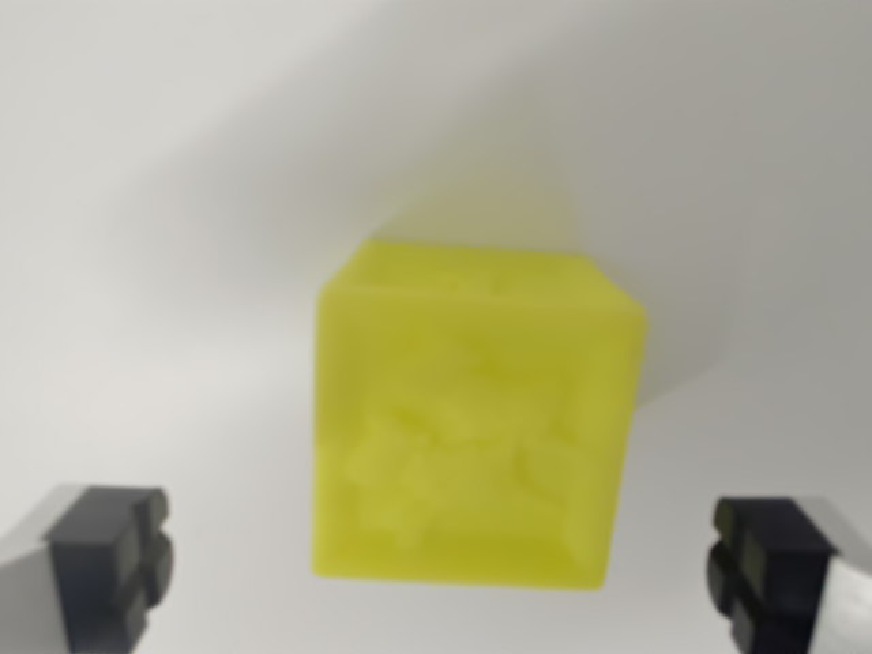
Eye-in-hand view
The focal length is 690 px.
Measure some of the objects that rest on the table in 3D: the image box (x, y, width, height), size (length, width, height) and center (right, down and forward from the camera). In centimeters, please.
1. yellow cube block: [313, 241, 331, 348], [5.2, 5.1, 5.5], [0.6, 1.3, 13.9] cm

